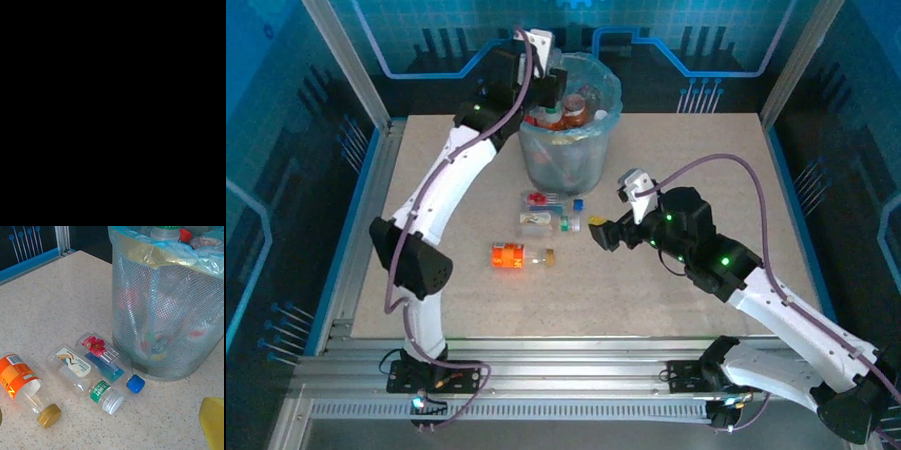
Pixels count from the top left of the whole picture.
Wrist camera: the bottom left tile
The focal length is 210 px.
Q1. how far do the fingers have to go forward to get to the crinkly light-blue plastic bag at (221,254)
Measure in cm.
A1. The crinkly light-blue plastic bag at (221,254): 14.7 cm.

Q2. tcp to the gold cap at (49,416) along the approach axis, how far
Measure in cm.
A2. About 17.1 cm along the axis.

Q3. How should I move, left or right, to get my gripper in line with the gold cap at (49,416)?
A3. For the gold cap at (49,416), it's left.

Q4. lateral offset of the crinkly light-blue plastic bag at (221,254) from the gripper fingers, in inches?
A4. About 4.8 in to the right.

